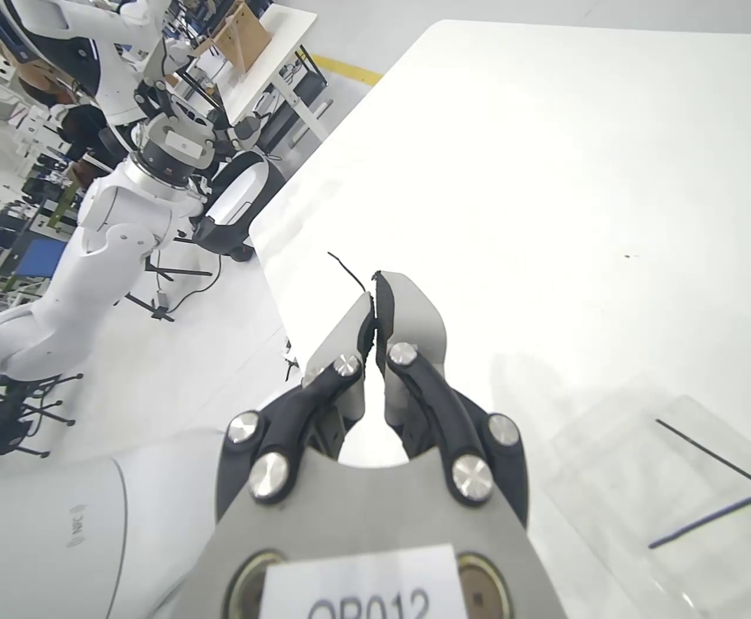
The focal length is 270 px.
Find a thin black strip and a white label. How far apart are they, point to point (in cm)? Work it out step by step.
Thin black strip: pixel (660, 422), depth ≈ 19.2 cm
White label: pixel (415, 583), depth ≈ 4.3 cm
Difference in the image plane ≈ 20.3 cm
Depth difference = 19.2 − 4.3 = 14.9 cm
Distance = √(difference in the image plane² + depth difference²) = √(20.3² + 14.9²) = 25.2 cm
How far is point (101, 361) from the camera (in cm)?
280.0
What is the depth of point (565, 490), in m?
0.204
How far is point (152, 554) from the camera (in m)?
0.288
